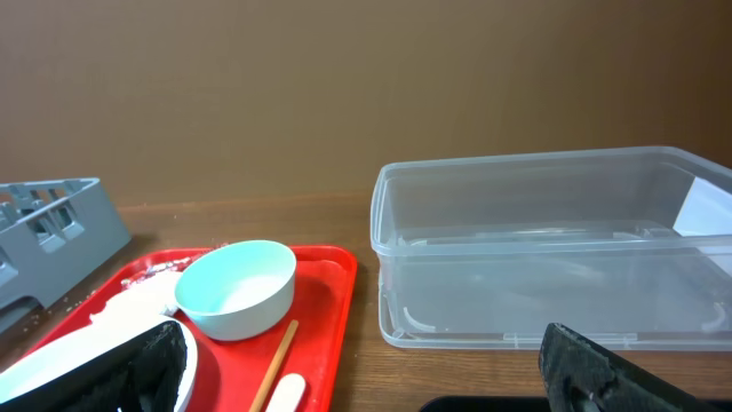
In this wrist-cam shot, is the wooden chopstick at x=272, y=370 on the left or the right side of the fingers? left
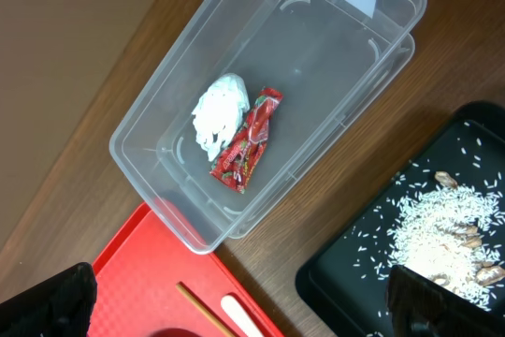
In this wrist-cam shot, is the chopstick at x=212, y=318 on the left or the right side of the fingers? left
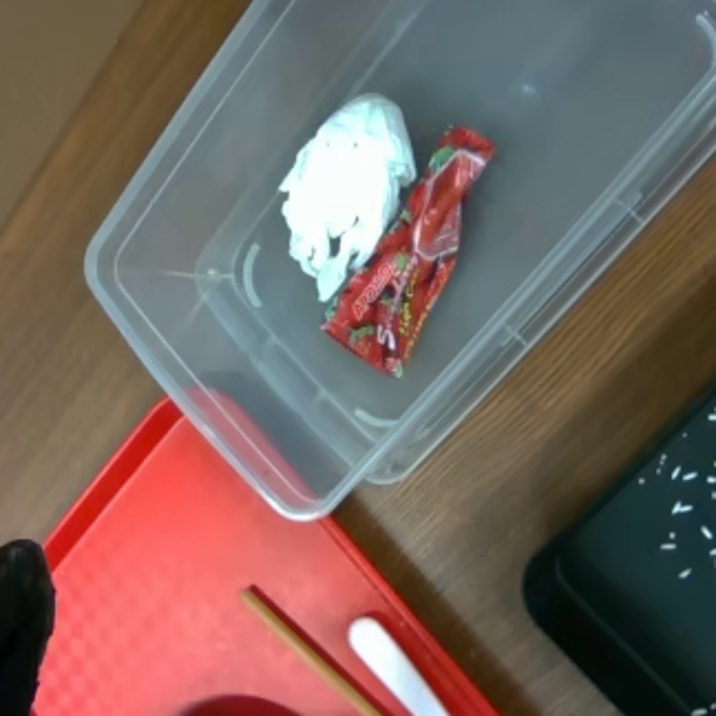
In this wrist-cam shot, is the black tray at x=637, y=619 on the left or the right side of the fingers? right
